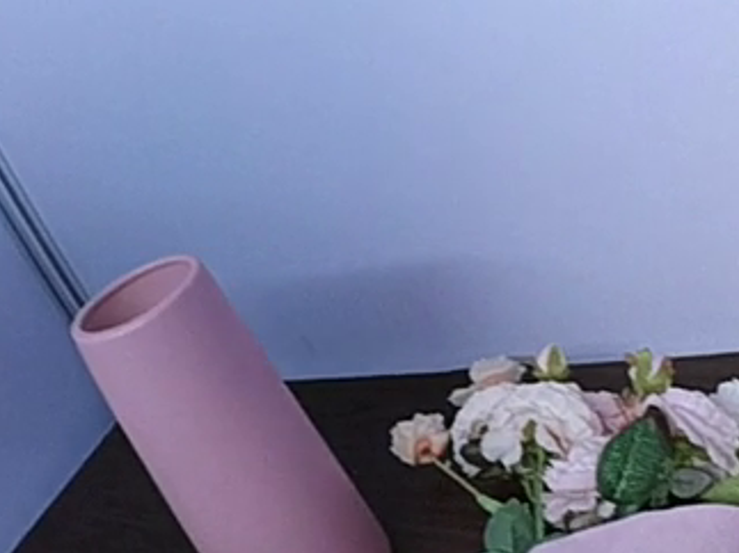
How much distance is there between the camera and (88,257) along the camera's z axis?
88.9 centimetres

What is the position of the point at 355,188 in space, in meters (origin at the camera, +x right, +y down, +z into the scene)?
(-0.012, -0.077, 0.677)

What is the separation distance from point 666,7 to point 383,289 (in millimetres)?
367

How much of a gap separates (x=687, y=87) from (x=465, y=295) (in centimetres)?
27.7

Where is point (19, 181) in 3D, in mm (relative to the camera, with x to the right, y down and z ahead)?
(-418, -117, 862)

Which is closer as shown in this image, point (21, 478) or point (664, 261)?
point (664, 261)

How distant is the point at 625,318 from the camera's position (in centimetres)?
63.7

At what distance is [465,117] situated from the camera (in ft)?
1.965

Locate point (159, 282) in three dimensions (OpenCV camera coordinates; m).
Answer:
(-0.129, 0.003, 0.466)

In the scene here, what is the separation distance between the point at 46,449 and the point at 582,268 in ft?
2.168

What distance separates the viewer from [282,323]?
0.814m

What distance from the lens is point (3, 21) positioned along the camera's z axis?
0.731 metres

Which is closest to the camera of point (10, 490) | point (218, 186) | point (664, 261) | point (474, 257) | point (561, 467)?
point (561, 467)

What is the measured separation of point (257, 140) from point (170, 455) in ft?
1.127

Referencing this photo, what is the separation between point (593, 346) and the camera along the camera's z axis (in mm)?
667

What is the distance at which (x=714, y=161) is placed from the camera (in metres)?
0.531

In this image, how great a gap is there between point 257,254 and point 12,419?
0.371 meters

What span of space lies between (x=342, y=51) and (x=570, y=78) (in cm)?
18.4

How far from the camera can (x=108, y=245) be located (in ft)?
2.820

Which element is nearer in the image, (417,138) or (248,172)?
(417,138)

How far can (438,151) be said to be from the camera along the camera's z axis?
0.626 meters

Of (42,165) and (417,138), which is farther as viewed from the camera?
(42,165)

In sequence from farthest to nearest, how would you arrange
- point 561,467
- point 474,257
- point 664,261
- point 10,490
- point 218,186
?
point 10,490
point 218,186
point 474,257
point 664,261
point 561,467
